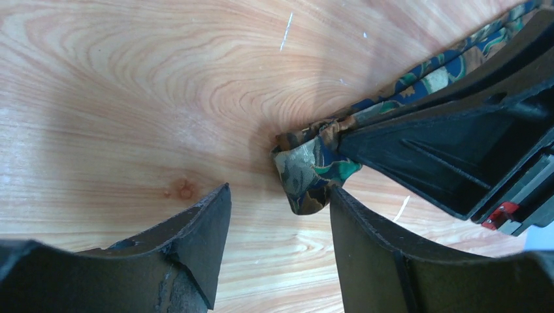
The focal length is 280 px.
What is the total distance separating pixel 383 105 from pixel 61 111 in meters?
0.187

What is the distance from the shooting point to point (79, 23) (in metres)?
0.106

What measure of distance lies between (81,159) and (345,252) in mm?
112

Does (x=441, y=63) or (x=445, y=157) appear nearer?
(x=445, y=157)

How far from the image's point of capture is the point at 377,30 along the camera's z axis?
0.209 meters

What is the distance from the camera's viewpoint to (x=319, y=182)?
15.2 centimetres

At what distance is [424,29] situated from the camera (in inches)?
9.72

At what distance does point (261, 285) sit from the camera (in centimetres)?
17.8

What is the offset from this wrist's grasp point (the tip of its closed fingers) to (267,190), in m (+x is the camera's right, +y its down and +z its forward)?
(-0.007, 0.002, 0.021)

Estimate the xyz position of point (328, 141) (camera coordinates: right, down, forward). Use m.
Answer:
(0.026, -0.010, 0.159)

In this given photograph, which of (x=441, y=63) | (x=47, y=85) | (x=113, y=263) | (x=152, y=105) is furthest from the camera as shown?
(x=441, y=63)

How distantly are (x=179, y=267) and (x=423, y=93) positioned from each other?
0.761 ft

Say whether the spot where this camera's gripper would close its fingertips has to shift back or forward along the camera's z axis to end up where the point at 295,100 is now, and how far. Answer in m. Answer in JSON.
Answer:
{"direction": "forward", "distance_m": 0.023}

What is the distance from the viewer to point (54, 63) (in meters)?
0.103

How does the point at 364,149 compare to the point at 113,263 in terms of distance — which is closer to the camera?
the point at 113,263

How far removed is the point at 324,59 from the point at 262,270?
0.462 ft

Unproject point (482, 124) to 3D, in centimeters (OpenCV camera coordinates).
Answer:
(9.8, -1.7, 13.7)

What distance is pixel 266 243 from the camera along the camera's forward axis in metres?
0.176

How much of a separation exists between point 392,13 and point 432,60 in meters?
0.066

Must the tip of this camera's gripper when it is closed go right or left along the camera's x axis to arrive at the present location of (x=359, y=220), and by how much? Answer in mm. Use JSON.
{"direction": "right", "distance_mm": 28}

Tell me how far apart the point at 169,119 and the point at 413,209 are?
0.250 meters

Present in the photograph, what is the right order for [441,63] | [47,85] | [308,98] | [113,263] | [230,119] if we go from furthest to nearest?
[441,63] → [308,98] → [230,119] → [47,85] → [113,263]

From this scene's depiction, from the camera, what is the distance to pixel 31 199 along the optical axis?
0.105 m

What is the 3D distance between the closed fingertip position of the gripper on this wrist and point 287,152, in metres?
0.022

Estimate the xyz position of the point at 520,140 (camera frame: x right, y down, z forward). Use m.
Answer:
(0.111, -0.009, 0.130)

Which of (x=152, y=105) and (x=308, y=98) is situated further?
(x=308, y=98)

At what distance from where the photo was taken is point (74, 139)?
0.361ft
